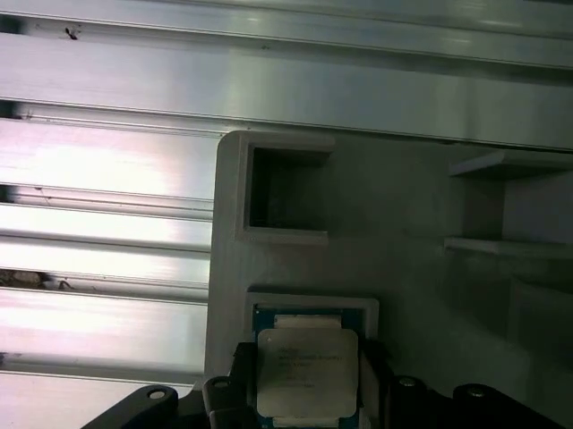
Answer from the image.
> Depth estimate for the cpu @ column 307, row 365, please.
14.8 cm.
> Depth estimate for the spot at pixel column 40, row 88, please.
16.4 cm.
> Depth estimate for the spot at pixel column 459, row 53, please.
16.8 cm.
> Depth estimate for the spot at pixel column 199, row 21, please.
16.5 cm.
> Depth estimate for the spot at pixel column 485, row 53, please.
16.8 cm.
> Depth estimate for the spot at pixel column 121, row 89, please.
16.5 cm.
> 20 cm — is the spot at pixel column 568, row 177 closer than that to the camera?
Yes.
